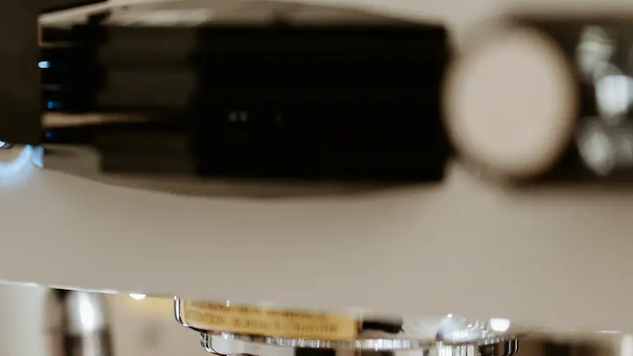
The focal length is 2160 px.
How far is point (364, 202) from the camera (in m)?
0.540
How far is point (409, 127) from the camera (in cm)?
52.4
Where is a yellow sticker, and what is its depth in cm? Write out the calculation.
Pixel: (267, 322)
Opposite edges: (177, 312), (359, 329)
Apparent size = sqrt((359 - 177)**2 + (329 - 312)**2) = 183 px
Real size ~ 5.0 cm
Distance = focal length * real size / apparent size = 2160 * 5.0 / 183 = 59.0 cm
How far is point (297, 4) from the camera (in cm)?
54.4
